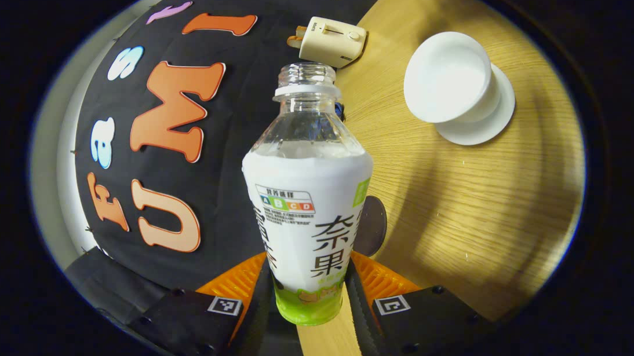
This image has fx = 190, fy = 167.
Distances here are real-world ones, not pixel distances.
I want to know how far the spot at (x=352, y=292) is from the spot at (x=394, y=277). Answer in a sentence.
=> The distance separating the spot at (x=352, y=292) and the spot at (x=394, y=277) is roughly 28 mm.
Depth estimate for the spot at (x=352, y=292), please. Answer in a sentence.
=> Looking through the camera, the spot at (x=352, y=292) is about 92 mm away.
Would you say the spot at (x=394, y=277) sits under 140 mm away from the camera?
=> Yes.
How much further from the lens than the spot at (x=409, y=293) is the spot at (x=381, y=101)? Answer in a sentence.
=> Along the depth axis, the spot at (x=381, y=101) lies beyond the spot at (x=409, y=293) by 208 mm.
